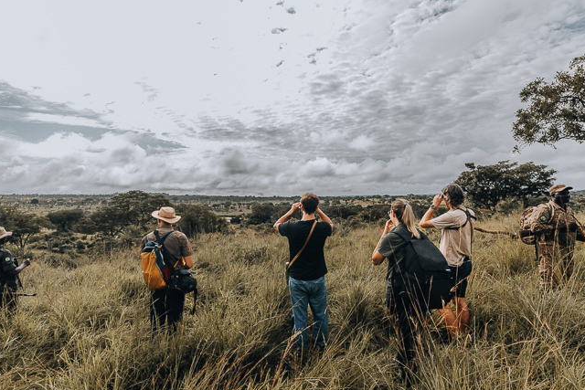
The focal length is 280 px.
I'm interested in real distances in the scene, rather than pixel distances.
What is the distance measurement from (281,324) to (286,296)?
31.9 inches

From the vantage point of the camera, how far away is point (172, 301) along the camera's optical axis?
4.16 metres

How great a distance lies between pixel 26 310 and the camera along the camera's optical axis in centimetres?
437

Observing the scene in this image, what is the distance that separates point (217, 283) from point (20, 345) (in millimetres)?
2904

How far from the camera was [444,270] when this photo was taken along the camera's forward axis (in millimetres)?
3011

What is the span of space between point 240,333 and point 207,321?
48 centimetres

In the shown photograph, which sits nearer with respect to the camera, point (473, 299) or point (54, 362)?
point (54, 362)

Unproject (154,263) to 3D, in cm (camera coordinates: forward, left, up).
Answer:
(400, 199, -99)

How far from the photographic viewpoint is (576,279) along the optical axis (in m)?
3.99

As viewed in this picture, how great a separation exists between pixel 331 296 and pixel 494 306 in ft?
7.44

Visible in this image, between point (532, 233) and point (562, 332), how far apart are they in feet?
6.04

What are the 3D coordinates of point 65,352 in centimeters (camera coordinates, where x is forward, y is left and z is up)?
(283, 233, -162)

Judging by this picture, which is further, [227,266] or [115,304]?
[227,266]

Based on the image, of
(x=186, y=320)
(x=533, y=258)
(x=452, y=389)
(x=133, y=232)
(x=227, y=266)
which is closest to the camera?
(x=452, y=389)

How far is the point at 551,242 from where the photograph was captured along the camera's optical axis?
419 centimetres

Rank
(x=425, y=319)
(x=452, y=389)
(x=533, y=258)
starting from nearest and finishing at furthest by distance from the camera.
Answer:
1. (x=452, y=389)
2. (x=425, y=319)
3. (x=533, y=258)

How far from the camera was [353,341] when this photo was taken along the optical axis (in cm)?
336

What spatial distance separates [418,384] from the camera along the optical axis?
8.51 feet

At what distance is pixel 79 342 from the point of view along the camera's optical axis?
304 cm

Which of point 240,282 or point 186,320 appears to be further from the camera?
point 240,282

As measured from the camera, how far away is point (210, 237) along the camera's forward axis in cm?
1253

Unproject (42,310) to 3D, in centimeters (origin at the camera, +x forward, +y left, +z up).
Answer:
(456, 413, -193)

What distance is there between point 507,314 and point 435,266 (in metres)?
1.40
